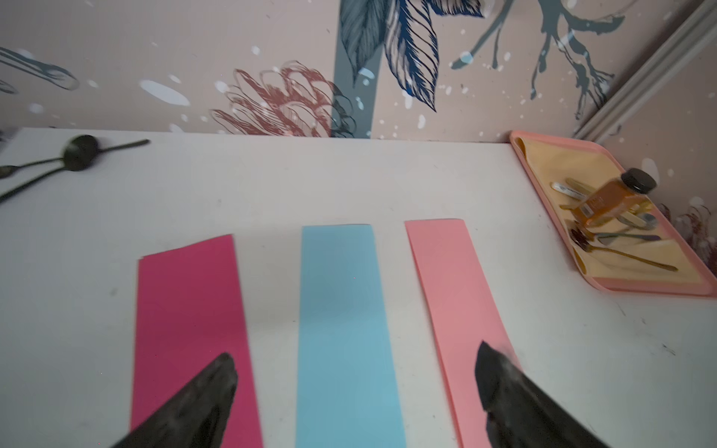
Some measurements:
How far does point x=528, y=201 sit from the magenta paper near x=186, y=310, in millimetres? about 579mm
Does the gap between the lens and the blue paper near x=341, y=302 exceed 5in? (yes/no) yes
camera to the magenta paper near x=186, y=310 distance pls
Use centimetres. about 28.2cm
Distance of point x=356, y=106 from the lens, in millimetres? about 500mm
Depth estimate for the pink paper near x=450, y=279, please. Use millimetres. about 362mm
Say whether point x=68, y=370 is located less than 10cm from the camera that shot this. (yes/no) no
